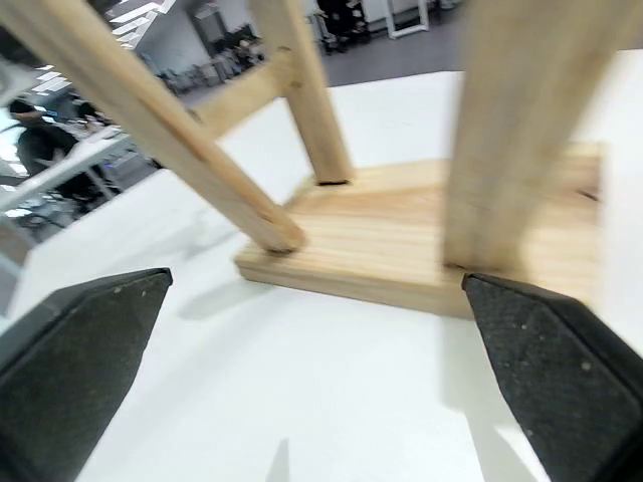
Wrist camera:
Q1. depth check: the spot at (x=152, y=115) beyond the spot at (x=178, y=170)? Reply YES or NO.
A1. NO

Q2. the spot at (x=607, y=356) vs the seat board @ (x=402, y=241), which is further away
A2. the seat board @ (x=402, y=241)

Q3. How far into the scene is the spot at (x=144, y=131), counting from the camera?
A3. roughly 15.6 cm

